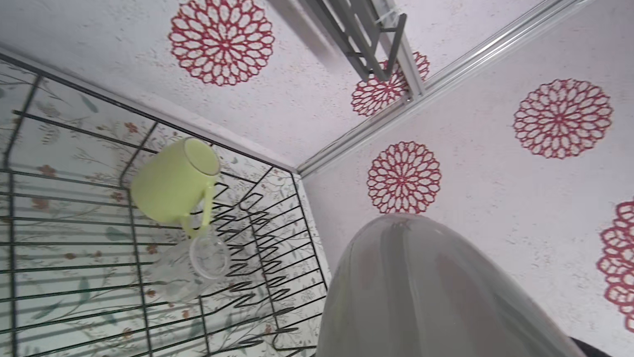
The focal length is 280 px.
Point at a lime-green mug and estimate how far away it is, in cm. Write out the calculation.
Position in the image: (174, 181)
Opposite edges: (161, 222), (198, 139)
Span in the image = √((198 - 161)² + (222 - 139)²) = 91 px
Actual span ≈ 11.1 cm
Depth = focal length × actual span / span in the image = 280 × 11.1 / 91 = 34.2 cm
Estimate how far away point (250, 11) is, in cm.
42.0
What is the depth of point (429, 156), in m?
0.740
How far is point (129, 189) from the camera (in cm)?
39.1
